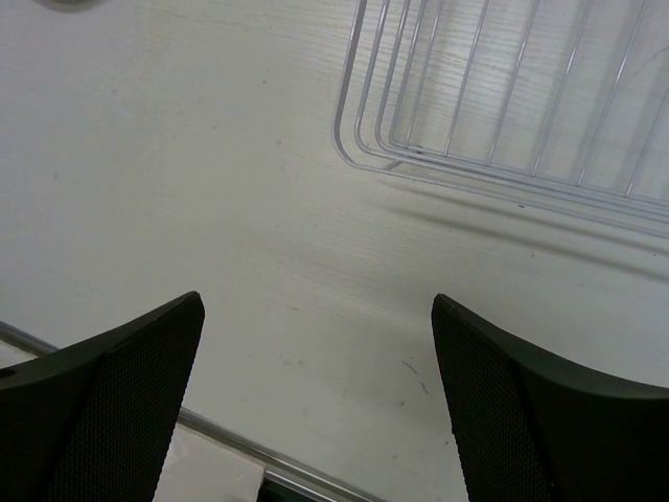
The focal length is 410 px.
Is pixel (627,314) farther from the camera than pixel (259,319), or is it the other way around?
=> pixel (259,319)
Pixel (208,391) closer than pixel (337,289)? Write 1 for yes and 0 for no.
=> 0
In this picture, how far from the camera is pixel (432,166)?
=> 32 cm
Can you tell how far pixel (102,161) is from the camera?
=> 42 cm
